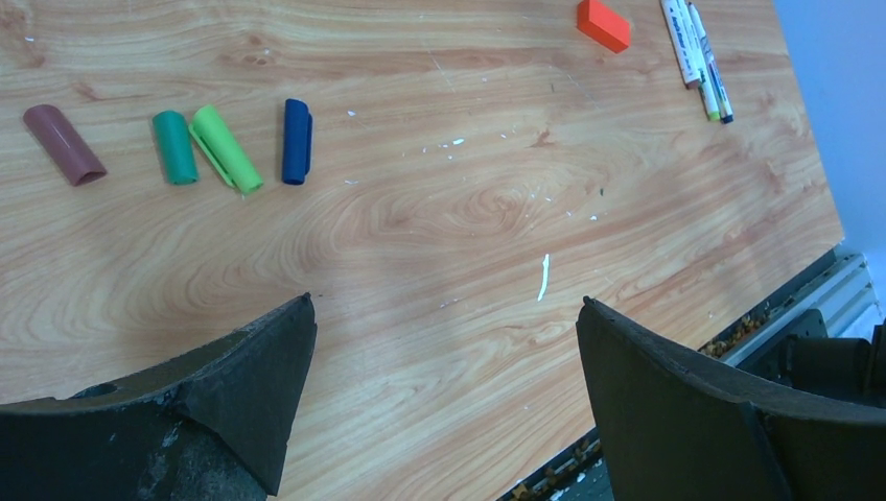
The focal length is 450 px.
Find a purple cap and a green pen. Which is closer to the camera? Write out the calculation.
Purple cap: pixel (63, 143), depth ~ 17.4 cm
Green pen: pixel (210, 133), depth ~ 20.1 cm
Comparison: 17.4 < 20.1
Answer: purple cap
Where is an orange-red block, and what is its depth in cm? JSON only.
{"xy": [604, 25], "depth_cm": 36.7}
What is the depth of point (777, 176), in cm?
52.4
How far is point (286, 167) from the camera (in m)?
0.219
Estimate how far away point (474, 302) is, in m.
0.275
